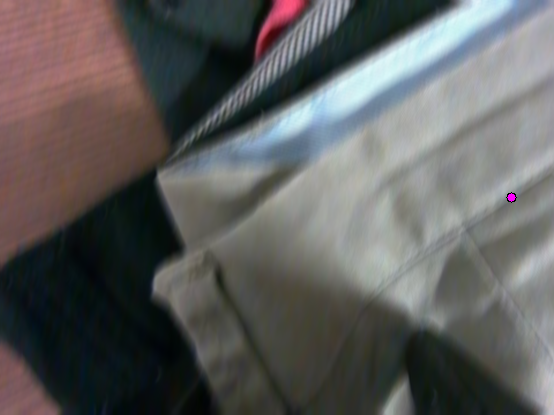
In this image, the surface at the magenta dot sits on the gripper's right.
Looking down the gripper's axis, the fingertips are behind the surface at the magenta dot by 2.7 centimeters.
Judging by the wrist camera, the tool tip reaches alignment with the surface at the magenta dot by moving up.
